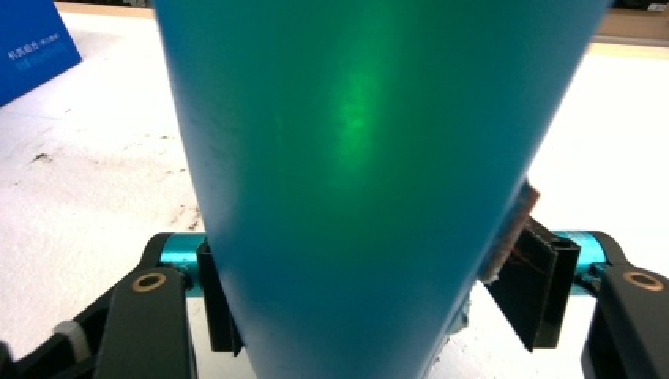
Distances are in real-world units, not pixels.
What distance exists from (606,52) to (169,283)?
0.45 m

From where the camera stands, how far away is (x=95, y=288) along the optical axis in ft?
0.51

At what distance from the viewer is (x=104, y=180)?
20.6cm

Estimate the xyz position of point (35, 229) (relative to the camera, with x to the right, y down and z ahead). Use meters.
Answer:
(-0.157, 0.022, 0.179)

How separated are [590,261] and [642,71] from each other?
343 millimetres

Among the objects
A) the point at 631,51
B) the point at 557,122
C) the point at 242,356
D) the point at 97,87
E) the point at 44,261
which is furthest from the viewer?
the point at 631,51

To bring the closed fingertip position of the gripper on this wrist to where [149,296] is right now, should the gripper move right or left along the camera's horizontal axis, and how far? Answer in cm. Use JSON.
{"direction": "left", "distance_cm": 4.2}

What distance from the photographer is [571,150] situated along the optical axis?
8.90 inches

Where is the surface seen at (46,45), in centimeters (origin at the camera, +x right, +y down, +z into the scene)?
(-24.4, -12.2, 28.9)

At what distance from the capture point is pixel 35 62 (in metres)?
0.28

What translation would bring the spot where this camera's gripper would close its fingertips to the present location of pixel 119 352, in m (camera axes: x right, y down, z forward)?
(-0.039, 0.016, -0.065)

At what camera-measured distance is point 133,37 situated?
0.37 metres

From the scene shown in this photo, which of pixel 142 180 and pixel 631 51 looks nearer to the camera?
pixel 142 180

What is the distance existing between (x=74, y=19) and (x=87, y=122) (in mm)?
254

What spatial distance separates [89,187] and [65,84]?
15.2 centimetres

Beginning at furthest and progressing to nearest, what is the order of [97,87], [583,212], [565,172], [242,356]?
[97,87] → [565,172] → [583,212] → [242,356]

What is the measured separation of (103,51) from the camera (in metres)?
0.34

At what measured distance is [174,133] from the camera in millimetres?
241

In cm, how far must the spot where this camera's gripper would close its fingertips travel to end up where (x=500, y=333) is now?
8.5

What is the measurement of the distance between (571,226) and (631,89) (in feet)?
0.63

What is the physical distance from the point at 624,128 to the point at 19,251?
37.9cm

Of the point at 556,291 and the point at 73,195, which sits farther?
the point at 73,195

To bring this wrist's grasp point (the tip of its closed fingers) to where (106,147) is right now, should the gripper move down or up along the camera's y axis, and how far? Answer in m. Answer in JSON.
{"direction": "up", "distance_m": 0.034}

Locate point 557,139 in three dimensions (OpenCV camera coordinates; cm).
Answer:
(15.4, -3.4, 23.6)

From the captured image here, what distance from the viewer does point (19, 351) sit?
125 millimetres

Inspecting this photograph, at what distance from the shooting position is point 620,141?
23.3cm
